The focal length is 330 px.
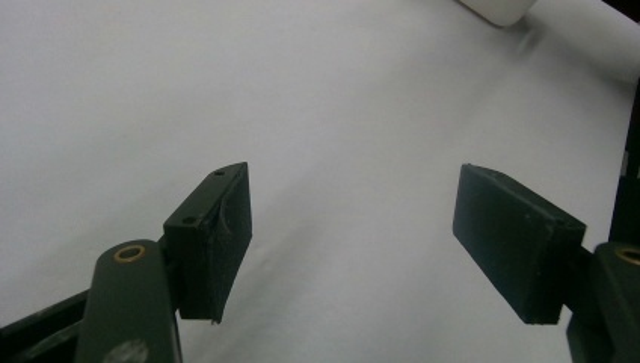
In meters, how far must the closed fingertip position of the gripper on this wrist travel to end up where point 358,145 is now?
0.09

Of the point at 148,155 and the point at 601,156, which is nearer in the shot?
the point at 148,155

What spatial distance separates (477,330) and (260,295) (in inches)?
4.22

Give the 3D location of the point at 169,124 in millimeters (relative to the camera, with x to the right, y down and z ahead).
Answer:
(-79, -30, 171)

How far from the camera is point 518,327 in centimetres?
16.6

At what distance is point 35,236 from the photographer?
0.13 metres

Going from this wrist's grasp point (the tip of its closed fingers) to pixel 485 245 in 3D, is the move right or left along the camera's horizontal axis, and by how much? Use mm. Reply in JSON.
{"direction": "right", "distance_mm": 36}

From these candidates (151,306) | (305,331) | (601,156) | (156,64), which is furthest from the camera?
(601,156)

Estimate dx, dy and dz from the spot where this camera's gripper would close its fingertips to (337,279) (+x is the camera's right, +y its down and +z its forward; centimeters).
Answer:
(-0.2, 4.4, 4.2)

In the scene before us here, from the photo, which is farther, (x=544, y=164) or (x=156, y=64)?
(x=544, y=164)

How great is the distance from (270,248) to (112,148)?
0.296 feet

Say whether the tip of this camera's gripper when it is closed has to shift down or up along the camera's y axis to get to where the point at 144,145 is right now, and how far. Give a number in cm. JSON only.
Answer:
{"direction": "up", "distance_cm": 2.0}

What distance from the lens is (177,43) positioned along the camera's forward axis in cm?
20.1

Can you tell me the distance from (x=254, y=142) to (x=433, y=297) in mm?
123

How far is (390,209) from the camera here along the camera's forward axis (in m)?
0.18

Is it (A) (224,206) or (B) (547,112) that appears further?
(B) (547,112)

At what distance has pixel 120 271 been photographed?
0.06 meters

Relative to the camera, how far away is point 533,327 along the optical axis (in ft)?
0.55

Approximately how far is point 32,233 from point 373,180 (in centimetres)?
15.9

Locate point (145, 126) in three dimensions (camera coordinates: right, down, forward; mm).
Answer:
(-90, -28, 167)

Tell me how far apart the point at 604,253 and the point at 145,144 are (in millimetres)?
177

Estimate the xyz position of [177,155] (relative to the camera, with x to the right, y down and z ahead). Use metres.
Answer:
(-0.072, -0.013, 0.164)

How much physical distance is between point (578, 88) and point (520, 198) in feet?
1.03

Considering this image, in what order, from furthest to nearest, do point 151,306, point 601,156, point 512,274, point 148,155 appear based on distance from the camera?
point 601,156, point 148,155, point 512,274, point 151,306

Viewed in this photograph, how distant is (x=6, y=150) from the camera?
144 millimetres

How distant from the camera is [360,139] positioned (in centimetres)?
20.1

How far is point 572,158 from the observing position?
0.822 feet
